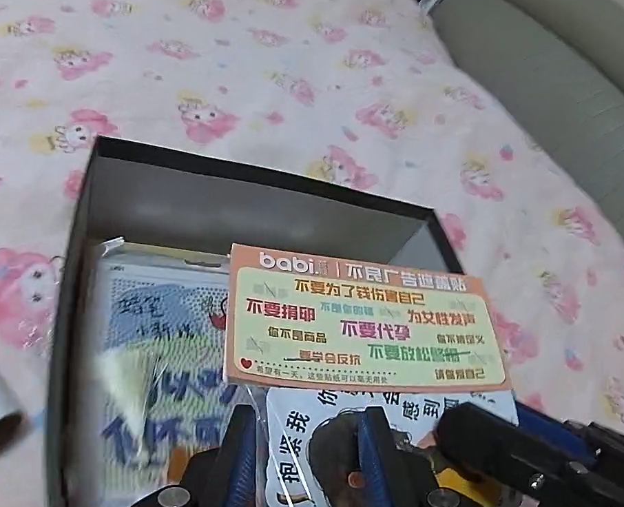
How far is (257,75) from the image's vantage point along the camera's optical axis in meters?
0.620

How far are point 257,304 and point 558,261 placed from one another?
1.831 ft

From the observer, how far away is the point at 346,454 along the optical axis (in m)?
0.111

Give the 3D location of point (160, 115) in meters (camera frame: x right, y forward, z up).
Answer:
(-0.172, 0.452, 0.164)

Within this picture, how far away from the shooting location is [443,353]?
0.141 m

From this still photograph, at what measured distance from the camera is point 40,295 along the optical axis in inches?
10.32

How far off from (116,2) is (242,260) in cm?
74.4

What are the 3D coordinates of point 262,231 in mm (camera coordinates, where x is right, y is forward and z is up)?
(-41, 357, 19)

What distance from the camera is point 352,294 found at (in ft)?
0.478

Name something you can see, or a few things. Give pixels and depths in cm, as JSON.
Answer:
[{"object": "blanket", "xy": [238, 34], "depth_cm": 73.0}, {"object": "pack", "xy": [366, 322], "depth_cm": 14.1}, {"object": "open box", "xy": [251, 172], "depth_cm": 30.7}]

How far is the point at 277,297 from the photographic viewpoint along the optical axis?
13.8 centimetres

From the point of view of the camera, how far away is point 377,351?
135 mm

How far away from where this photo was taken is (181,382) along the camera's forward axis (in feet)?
0.802

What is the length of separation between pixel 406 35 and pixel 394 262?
78.7 cm

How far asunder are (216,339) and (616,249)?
26.72 inches

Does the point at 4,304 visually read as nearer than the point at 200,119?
Yes

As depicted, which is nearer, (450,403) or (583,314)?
(450,403)

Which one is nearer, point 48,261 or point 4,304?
point 4,304
